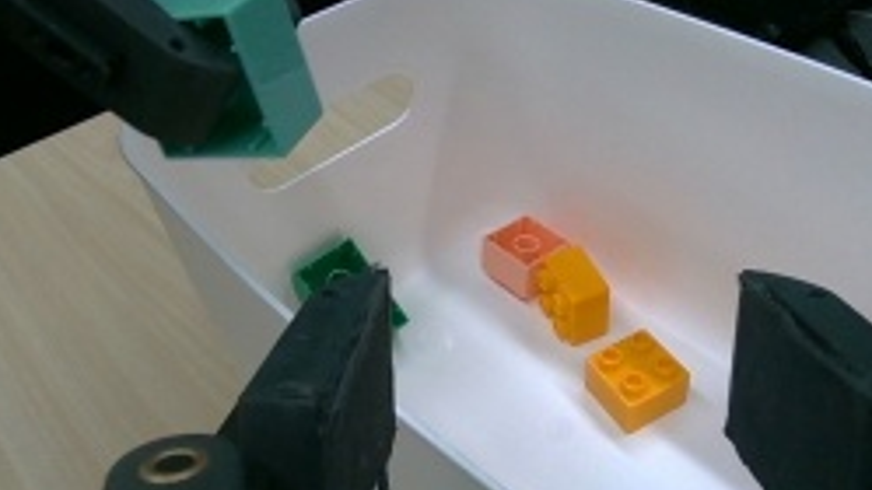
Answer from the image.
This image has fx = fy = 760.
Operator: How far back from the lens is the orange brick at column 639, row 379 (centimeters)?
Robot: 31.3
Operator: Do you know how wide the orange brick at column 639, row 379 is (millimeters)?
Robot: 34
